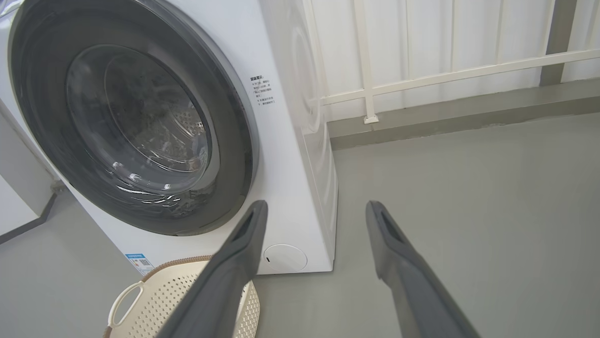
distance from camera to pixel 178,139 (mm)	522
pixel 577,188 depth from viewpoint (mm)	641
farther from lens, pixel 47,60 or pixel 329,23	pixel 329,23
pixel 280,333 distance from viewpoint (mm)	529
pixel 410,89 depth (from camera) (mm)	1209
